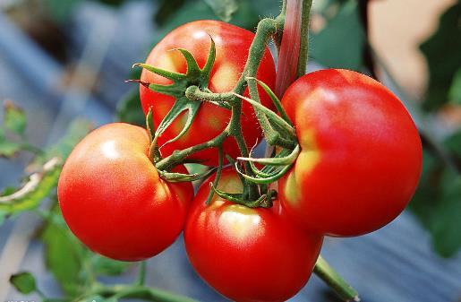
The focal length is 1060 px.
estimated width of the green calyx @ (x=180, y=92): 5.0 cm
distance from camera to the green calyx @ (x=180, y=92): 50.8 cm
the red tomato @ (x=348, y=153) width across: 7.3 cm
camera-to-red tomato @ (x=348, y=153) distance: 46.5 cm
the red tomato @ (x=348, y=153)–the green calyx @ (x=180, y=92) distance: 9.2 cm
